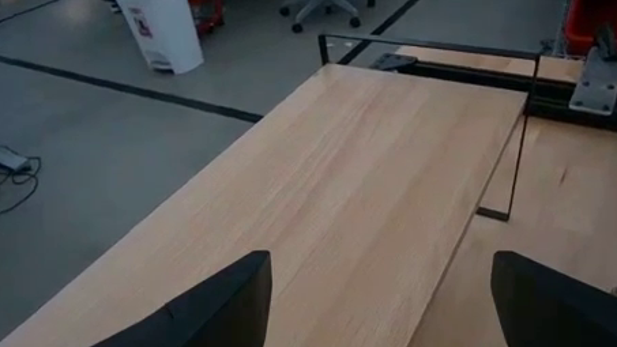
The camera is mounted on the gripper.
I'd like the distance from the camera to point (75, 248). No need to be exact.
Somewhere near 169 cm.

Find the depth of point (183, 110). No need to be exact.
Point (183, 110) sits about 239 cm away.

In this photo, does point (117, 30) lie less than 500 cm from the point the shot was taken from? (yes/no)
yes

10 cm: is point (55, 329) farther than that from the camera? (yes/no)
yes

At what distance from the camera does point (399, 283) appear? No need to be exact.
It's about 23 cm away.

